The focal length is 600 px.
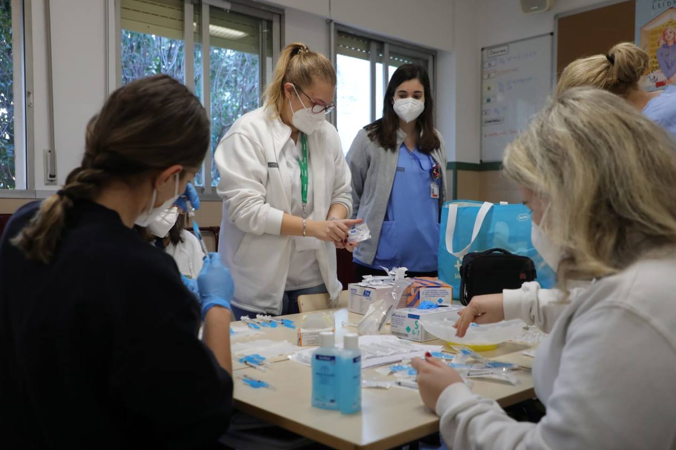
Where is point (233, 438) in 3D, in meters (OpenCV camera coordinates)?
(-0.21, 0.43, 1.21)

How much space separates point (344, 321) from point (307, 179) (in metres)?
0.60

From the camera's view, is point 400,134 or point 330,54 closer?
point 400,134

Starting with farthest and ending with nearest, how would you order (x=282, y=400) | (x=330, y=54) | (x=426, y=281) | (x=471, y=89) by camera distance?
(x=471, y=89) > (x=330, y=54) > (x=426, y=281) > (x=282, y=400)

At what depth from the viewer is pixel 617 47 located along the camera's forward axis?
1.96 metres

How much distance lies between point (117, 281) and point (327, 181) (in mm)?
1527

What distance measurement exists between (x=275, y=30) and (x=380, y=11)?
1078 millimetres

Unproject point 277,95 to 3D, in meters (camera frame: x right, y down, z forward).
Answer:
(-0.24, -0.51, 2.36)

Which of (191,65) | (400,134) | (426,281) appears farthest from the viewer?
(191,65)

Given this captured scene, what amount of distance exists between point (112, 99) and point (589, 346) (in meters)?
0.90

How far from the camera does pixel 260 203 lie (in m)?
2.16

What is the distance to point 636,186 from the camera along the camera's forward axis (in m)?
0.97

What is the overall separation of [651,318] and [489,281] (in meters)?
1.42

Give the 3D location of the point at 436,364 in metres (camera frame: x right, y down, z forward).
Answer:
(0.21, 0.30, 1.27)

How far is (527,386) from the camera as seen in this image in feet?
4.65

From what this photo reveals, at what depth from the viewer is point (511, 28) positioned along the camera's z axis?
18.3 ft

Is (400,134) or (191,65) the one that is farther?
(191,65)

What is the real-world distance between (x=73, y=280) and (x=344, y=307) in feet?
5.14

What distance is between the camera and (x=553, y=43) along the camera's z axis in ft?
17.2

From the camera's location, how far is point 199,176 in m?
4.03

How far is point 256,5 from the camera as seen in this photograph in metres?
4.23

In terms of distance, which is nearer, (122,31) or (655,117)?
(655,117)

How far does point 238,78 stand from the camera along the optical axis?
14.1 ft
